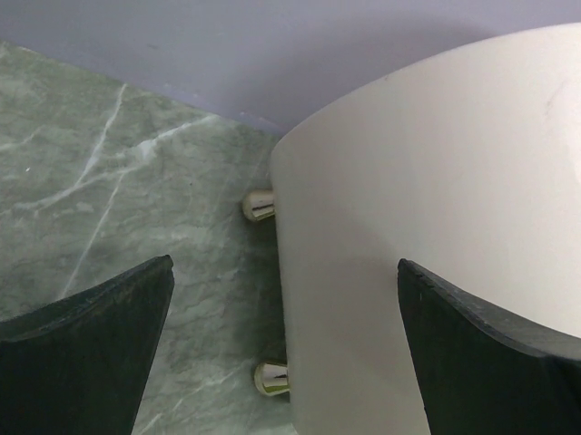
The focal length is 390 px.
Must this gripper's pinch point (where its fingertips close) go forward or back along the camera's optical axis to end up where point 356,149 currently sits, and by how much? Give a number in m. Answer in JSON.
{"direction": "forward", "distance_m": 0.026}

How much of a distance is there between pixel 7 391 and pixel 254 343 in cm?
23.5

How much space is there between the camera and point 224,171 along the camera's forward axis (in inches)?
11.81

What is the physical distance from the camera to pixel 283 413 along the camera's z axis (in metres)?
0.30

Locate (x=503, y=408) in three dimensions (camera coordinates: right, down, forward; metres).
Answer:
(0.040, 0.036, 0.072)

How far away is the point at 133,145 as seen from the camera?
0.851ft

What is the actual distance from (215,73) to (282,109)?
0.06m

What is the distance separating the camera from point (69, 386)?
8.4 cm

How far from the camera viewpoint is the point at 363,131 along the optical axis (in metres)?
0.17

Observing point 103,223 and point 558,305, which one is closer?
point 558,305

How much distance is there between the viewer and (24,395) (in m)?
0.07

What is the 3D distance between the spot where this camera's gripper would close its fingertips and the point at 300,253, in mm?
59

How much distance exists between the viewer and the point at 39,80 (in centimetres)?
23.1

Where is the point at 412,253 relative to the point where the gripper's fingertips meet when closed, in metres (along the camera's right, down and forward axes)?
(0.052, -0.004, 0.009)

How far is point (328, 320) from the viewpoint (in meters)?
0.19

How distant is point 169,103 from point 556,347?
0.892 feet

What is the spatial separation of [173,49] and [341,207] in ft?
0.49

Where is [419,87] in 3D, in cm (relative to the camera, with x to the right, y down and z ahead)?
(5.3, -5.3, 16.0)

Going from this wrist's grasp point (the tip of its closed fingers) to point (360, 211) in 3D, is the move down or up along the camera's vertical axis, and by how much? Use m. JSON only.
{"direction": "up", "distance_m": 0.021}

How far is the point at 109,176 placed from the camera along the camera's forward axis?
0.25 meters

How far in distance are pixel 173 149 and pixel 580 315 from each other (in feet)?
0.81

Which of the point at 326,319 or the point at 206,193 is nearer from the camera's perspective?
the point at 326,319

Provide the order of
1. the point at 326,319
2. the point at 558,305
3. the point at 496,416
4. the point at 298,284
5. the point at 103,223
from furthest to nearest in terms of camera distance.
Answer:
the point at 103,223 → the point at 298,284 → the point at 326,319 → the point at 558,305 → the point at 496,416

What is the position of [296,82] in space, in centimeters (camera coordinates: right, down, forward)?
(0.4, -9.5, 27.7)

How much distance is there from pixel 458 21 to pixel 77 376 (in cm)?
24.9

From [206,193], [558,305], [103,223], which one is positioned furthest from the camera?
[206,193]

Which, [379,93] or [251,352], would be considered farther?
[251,352]
